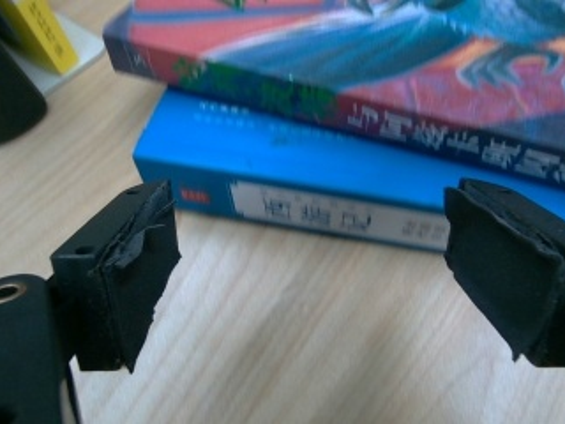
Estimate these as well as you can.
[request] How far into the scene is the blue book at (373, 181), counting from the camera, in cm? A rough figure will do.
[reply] 12 centimetres
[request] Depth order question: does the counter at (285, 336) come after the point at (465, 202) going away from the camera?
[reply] yes
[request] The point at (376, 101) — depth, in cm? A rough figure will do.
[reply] 11 centimetres
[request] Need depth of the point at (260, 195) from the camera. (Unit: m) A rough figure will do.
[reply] 0.13 metres
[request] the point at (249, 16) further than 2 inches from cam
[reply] yes
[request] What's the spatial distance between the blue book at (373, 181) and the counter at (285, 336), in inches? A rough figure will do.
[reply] 2 inches
